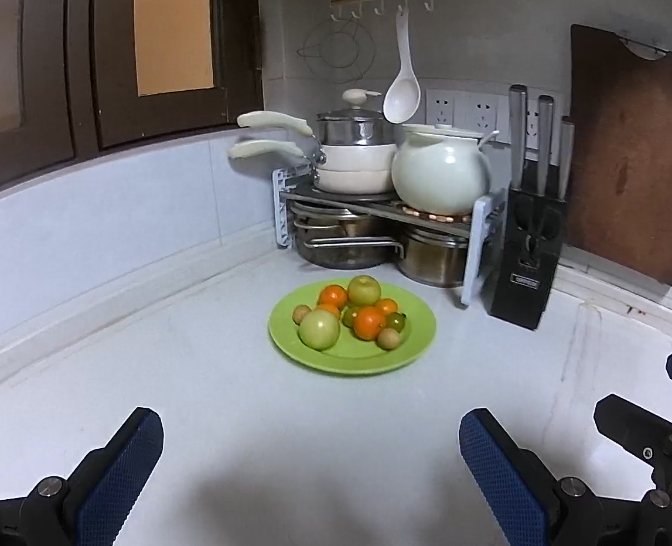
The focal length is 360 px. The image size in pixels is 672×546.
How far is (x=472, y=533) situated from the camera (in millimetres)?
219

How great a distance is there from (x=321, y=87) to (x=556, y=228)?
1.675 feet

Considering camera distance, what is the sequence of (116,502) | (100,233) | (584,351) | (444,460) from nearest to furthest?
1. (116,502)
2. (444,460)
3. (584,351)
4. (100,233)

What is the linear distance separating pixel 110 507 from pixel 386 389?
1.128ft

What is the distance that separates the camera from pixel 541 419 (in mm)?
326

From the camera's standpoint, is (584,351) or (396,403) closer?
(396,403)

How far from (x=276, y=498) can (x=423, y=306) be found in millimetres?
333

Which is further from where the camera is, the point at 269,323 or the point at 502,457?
the point at 269,323

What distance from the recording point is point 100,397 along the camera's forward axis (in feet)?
1.135

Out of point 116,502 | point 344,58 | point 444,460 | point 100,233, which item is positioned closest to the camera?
point 116,502

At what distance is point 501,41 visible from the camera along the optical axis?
0.500 metres

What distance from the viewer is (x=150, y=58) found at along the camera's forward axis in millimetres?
494

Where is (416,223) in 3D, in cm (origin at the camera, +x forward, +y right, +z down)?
(52.1, 11.9, -7.4)

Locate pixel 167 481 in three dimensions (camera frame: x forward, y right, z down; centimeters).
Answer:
(26.0, -15.0, 18.6)

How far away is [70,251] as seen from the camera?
0.425m

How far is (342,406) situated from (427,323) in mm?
173

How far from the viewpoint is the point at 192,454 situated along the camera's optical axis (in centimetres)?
29.1

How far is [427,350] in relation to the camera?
1.448 ft

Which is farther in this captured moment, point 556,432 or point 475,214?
point 475,214

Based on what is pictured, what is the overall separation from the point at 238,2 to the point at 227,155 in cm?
35.4

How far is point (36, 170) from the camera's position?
1.290ft

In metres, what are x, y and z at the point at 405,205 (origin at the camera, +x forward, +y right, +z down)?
(0.556, 0.109, -0.107)

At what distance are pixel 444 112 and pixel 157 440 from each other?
27.55 inches
